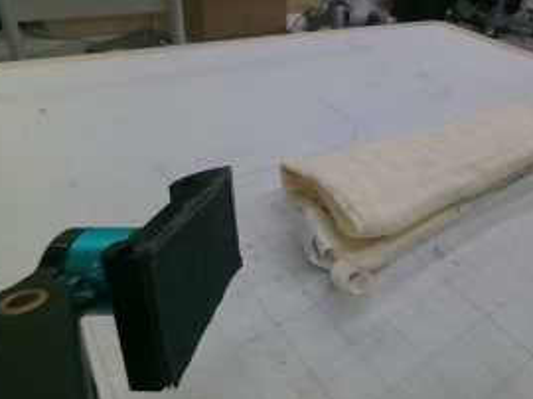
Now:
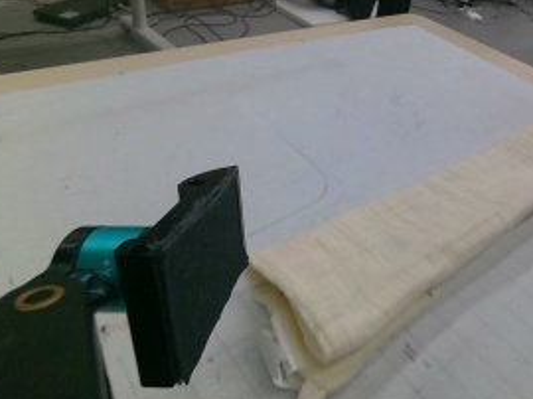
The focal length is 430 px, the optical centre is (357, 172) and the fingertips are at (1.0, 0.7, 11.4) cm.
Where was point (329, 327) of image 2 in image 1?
[361, 208]
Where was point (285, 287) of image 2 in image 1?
[319, 178]
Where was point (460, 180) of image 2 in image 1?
[485, 125]
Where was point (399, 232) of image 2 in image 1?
[426, 156]
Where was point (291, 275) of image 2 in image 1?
[325, 171]
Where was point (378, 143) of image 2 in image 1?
[405, 104]
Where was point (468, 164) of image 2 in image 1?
[493, 114]
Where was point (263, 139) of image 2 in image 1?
[297, 98]
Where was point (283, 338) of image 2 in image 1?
[317, 225]
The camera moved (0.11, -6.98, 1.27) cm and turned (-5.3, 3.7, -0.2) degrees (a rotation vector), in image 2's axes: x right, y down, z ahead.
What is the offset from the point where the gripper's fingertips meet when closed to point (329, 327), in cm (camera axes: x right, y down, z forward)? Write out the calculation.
Same point in image 1: (361, 208)
Lens distortion: small
Without the rotation = (361, 208) rotated by (5.3, -3.7, 0.2) degrees = (333, 168)
Shift in y = 168 - 327 = -159 px
Pixels from centre = 168 - 172 = -4 px
Depth = (focal length * move down - pixels from centre * move ahead) / shift = (430 * (-6.98) - (-4) * 1.27) / (-159) = (-3001.4 - (-5.08)) / (-159) = -2996.32 / (-159) = 18.8 cm
Right of the camera = (x - centre x) * depth / focal length = (329 - 357) * 18.8 / 430 = -1.2 cm
Down from the camera = (y - centre y) * depth / focal length = (327 - 172) * 18.8 / 430 = 6.8 cm
From the fingertips = (right, down, depth) - fingertips = (-1.2, 6.8, 18.8) - (1.0, 0.7, 11.4) = (-2.2, 6.1, 7.4) cm
If I closed now, would that point be between the fingertips? no
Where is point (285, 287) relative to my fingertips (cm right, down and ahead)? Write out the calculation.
Same point in image 1: (319, 178)
Lens distortion: small
Without the rotation = (319, 178) rotated by (5.3, -3.7, 0.2) degrees = (291, 138)
Shift in y = 138 - 287 = -149 px
Pixels from centre = 138 - 172 = -34 px
Depth = (focal length * move down - pixels from centre * move ahead) / shift = (430 * (-6.98) - (-34) * 1.27) / (-149) = (-3001.4 - (-43.18)) / (-149) = -2958.22 / (-149) = 19.9 cm
Right of the camera = (x - centre x) * depth / focal length = (285 - 357) * 19.9 / 430 = -3.3 cm
Down from the camera = (y - centre y) * depth / focal length = (287 - 172) * 19.9 / 430 = 5.3 cm
From the fingertips = (right, down, depth) - fingertips = (-3.3, 5.3, 19.9) - (1.0, 0.7, 11.4) = (-4.3, 4.6, 8.5) cm
If I closed now, would that point be between the fingertips? no
